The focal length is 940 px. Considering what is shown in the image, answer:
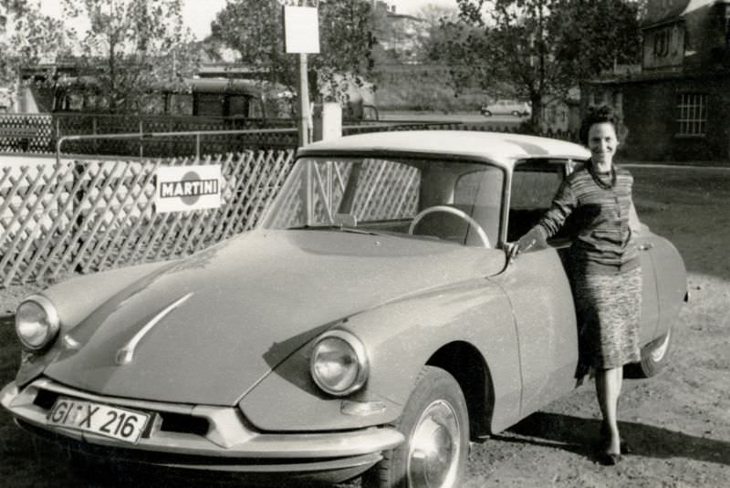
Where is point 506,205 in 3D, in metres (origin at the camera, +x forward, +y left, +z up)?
(4.48, -0.68, 0.18)

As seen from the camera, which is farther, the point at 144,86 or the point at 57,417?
the point at 144,86

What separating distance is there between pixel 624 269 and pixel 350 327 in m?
1.75

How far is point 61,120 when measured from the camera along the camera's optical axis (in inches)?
1055

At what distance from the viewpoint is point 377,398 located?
11.2 feet

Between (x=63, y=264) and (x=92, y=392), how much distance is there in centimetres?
599

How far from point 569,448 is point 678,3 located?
3257 cm

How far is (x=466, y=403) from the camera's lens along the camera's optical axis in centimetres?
415

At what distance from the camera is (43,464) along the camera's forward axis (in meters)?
4.41

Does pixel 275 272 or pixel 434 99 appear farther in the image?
pixel 434 99

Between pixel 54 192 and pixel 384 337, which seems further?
pixel 54 192

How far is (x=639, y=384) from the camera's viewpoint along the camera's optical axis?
5.80 meters

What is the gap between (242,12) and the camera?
2125 cm

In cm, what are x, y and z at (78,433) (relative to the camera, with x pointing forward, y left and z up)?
(346, 105, -70)

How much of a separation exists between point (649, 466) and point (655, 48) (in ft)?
111

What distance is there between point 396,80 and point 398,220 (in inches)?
2674

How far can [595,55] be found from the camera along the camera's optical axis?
26266mm

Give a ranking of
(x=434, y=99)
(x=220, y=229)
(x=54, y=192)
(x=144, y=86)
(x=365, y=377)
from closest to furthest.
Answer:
(x=365, y=377) < (x=54, y=192) < (x=220, y=229) < (x=144, y=86) < (x=434, y=99)

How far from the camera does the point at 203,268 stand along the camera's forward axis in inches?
173

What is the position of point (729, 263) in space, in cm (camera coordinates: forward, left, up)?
(976, -379, -20)

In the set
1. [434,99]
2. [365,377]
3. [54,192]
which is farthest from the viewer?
[434,99]

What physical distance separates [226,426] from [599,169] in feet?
7.75

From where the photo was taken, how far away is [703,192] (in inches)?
701
